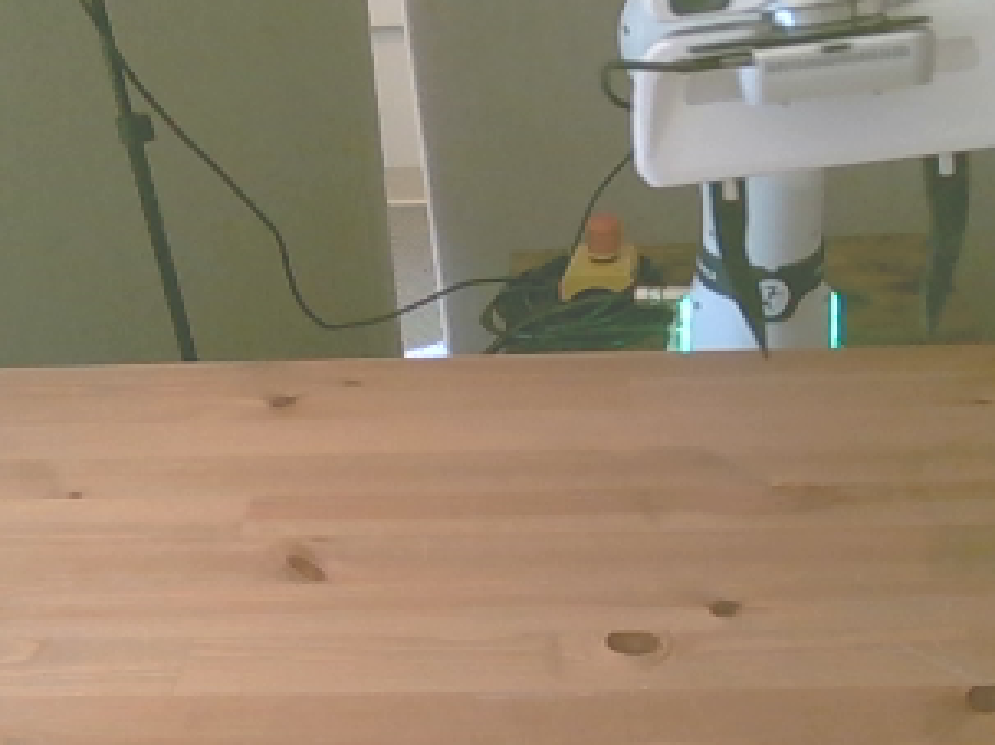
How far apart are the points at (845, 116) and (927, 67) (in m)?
0.04
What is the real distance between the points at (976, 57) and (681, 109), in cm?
14.4
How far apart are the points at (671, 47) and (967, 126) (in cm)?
15.0
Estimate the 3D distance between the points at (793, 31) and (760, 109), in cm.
4.0
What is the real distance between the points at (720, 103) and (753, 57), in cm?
2.7
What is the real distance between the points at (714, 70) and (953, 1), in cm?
11.7
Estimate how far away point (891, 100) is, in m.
0.64
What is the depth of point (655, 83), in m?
0.64
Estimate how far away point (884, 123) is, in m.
0.64
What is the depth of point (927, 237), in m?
0.67
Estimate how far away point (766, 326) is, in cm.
69.5
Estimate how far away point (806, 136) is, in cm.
64.7
